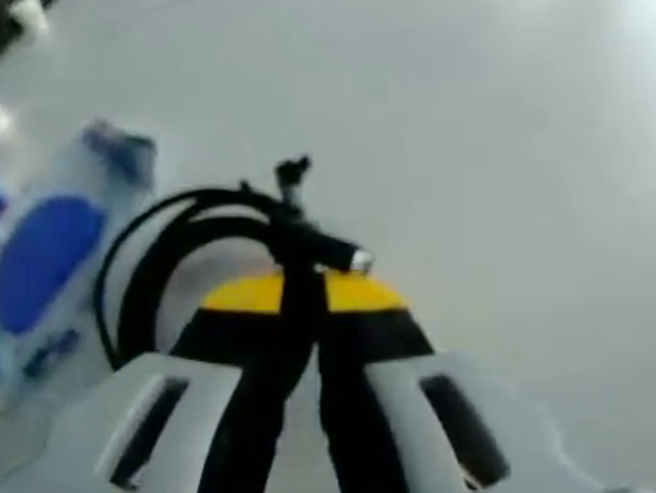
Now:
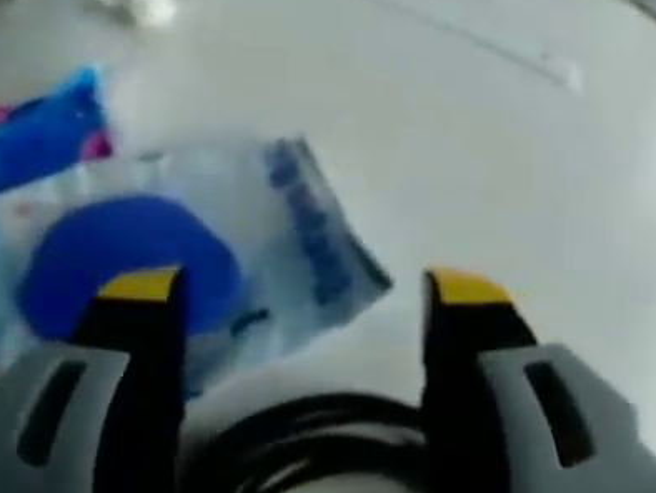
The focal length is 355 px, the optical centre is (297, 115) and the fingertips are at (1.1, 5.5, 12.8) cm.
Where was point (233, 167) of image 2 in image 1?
[70, 159]
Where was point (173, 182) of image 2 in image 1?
[44, 191]
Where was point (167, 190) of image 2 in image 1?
[43, 197]
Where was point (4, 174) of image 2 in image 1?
out of view
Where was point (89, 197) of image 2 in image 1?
[7, 236]
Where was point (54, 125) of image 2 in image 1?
out of view
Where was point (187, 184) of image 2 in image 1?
[51, 186]
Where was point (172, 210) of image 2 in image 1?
[48, 202]
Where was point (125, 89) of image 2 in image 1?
[3, 179]
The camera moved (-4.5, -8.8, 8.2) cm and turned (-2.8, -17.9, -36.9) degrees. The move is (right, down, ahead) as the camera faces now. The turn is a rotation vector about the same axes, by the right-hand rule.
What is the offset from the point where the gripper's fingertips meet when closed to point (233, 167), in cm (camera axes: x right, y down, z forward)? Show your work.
In image 1: (70, 159)
Lens distortion: too large to triangulate
Depth by eye ~ 17.7 cm
Right of the camera = (x - centre x) * depth / focal length = (233 - 297) * 17.7 / 355 = -3.2 cm
Down from the camera = (y - centre y) * depth / focal length = (167 - 115) * 17.7 / 355 = 2.6 cm
From the fingertips = (right, down, depth) - fingertips = (-3.2, 2.6, 17.7) - (1.1, 5.5, 12.8) = (-4.3, -2.9, 4.9) cm
Is that point where the fingertips would close? no
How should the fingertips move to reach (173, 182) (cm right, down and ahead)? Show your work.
In image 1: (44, 191)
Lens distortion: too large to triangulate
Depth by eye ~ 17.0 cm
Right of the camera ~ -6.3 cm
Down from the camera ~ 3.4 cm
From the fingertips = (right, down, depth) - fingertips = (-6.3, 3.4, 17.0) - (1.1, 5.5, 12.8) = (-7.4, -2.1, 4.2) cm
Is that point where the fingertips would close? no
